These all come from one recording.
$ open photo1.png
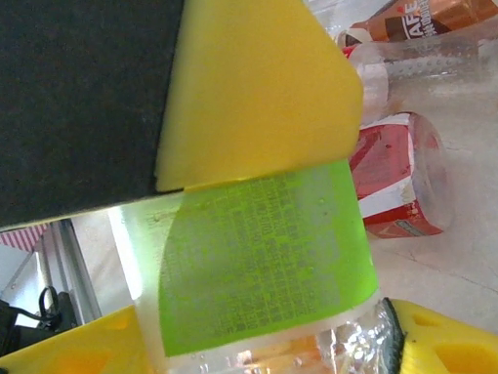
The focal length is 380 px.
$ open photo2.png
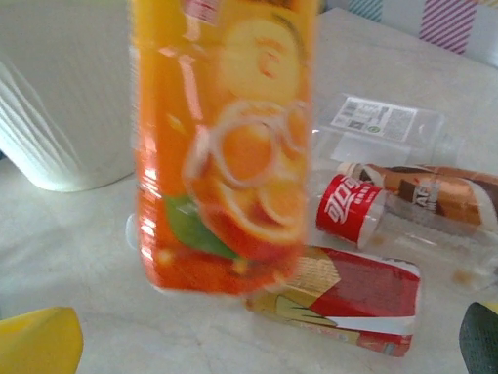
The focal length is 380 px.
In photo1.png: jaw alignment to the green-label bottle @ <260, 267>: left 0.1 inches / up 1.1 inches
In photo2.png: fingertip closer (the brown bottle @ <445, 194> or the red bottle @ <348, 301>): the red bottle
